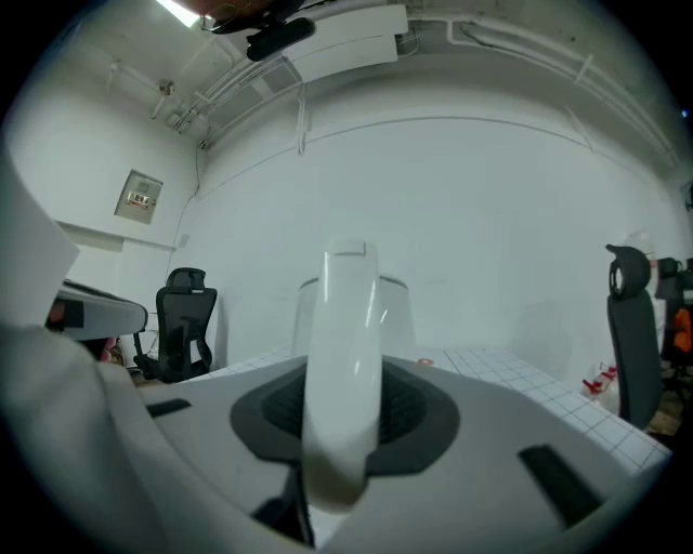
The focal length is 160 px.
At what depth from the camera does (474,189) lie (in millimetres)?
621

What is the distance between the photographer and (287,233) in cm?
93.1

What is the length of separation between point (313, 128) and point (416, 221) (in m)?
1.056

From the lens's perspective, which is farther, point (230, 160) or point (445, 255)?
point (230, 160)

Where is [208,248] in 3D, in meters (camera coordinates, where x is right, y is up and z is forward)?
(-1.216, 0.227, 1.163)

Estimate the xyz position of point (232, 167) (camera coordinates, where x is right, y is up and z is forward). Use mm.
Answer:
(-1125, 1041, 1223)

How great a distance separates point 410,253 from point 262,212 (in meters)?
0.977

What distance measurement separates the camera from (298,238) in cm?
90.3

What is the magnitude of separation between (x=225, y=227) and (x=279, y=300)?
818 mm

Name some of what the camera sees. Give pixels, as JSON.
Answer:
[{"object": "handle", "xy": [344, 368]}]

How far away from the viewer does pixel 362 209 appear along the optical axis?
798 millimetres

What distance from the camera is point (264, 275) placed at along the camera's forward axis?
37.66 inches

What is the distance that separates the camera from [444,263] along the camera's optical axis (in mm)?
655

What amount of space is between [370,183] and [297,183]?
483 mm

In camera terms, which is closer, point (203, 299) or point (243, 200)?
point (203, 299)

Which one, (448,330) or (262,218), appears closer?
(448,330)

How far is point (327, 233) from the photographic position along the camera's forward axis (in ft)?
2.780

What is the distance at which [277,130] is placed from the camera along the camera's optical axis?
1097mm
